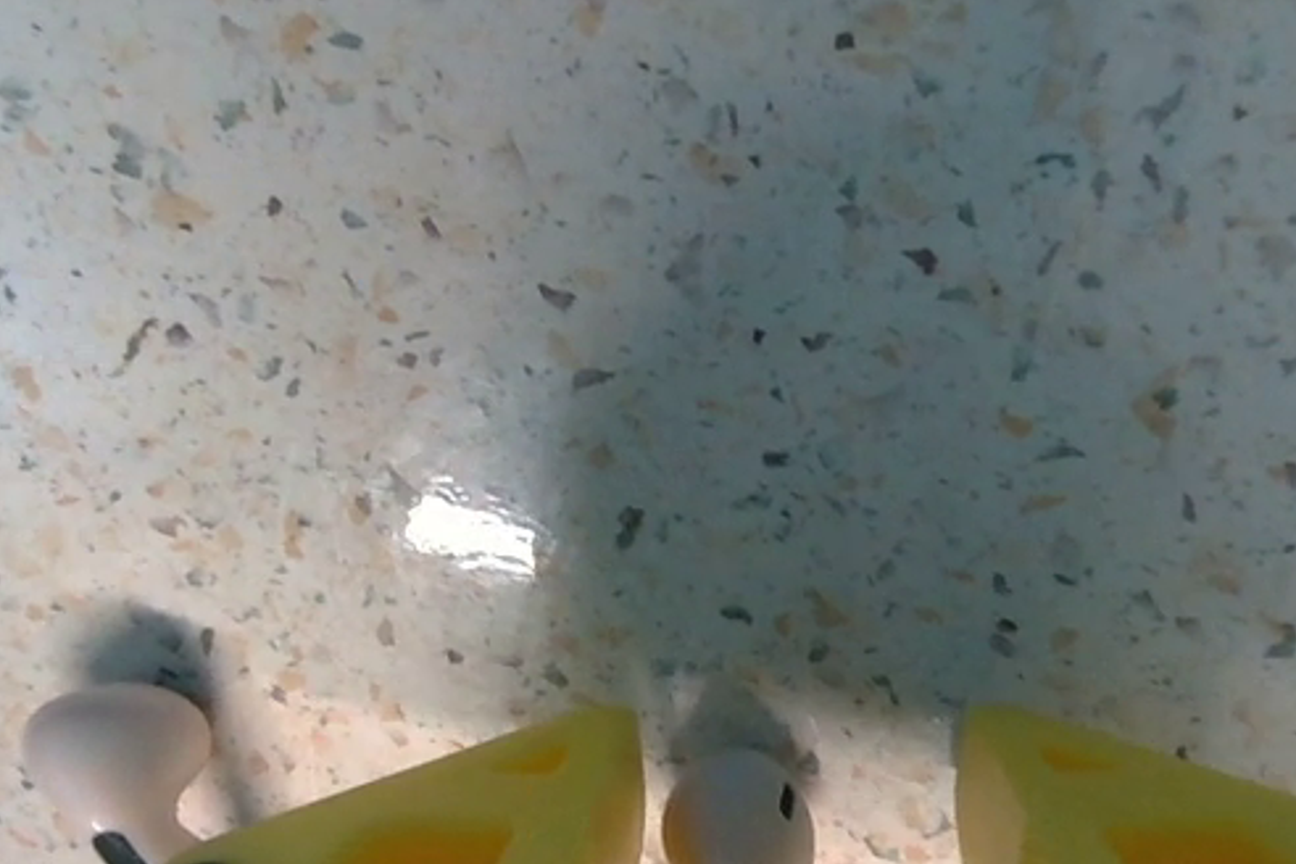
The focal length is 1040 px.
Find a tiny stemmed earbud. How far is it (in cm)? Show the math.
Location: (114, 752)
Edge pixels: (68, 693), (176, 812)
Span in the image = √((176 - 68)² + (812 - 693)²) = 161 px
True span ≈ 1.5 cm
Distance from the camera = focal length · true span / span in the image = 1040 · 1.5 / 161 = 9.7 cm
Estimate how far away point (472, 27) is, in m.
0.083
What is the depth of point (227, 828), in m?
0.108
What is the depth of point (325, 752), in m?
0.105
